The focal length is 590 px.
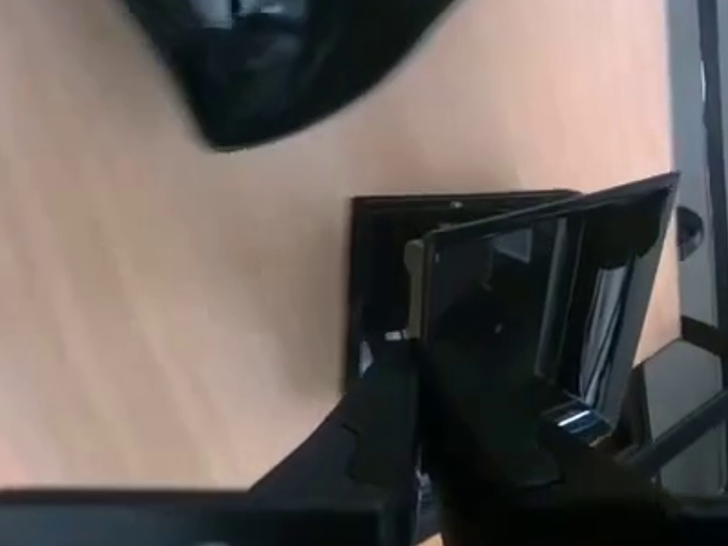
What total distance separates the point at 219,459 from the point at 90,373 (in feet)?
0.129

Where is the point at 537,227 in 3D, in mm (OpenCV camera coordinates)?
(35, -9, 120)

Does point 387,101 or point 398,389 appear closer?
point 398,389

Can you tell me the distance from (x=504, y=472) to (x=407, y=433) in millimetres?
12

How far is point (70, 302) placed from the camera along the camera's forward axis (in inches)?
4.73

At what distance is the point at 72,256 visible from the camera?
0.387 ft

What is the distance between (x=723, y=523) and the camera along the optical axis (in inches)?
1.34

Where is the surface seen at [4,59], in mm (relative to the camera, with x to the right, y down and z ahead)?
(-63, -38, 104)

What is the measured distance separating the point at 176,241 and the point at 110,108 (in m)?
0.029

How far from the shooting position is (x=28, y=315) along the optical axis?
0.384 ft

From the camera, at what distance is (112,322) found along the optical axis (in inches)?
4.92

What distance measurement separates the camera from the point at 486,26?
0.147 meters

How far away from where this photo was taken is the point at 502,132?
0.158 meters

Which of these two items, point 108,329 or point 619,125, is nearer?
point 108,329

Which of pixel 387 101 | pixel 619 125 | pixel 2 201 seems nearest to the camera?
pixel 2 201

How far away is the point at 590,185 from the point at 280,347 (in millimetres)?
104

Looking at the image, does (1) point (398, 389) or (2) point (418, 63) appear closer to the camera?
(1) point (398, 389)

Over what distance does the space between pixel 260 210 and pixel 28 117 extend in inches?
1.88

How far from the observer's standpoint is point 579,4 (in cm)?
15.8

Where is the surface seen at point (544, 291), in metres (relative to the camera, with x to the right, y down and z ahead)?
(0.038, 0.004, 0.125)

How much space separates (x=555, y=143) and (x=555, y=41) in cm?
2.7

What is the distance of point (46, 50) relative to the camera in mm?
107

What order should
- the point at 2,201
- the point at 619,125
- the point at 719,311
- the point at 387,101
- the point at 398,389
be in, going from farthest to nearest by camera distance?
the point at 719,311 → the point at 619,125 → the point at 387,101 → the point at 2,201 → the point at 398,389
